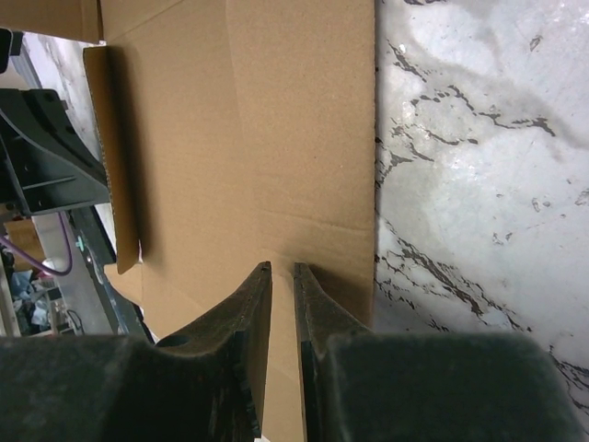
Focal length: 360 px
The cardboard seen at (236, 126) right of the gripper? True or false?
False.

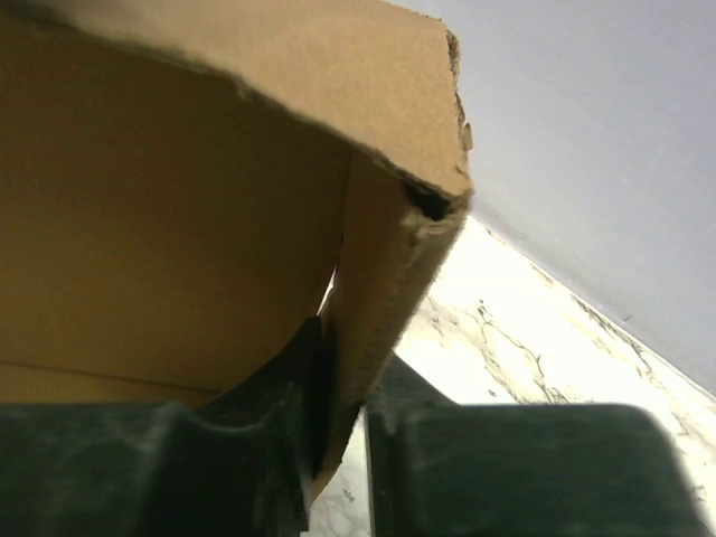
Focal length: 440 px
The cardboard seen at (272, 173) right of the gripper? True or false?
False.

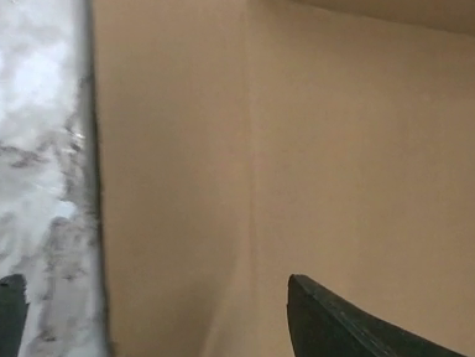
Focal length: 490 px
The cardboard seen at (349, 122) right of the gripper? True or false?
True.

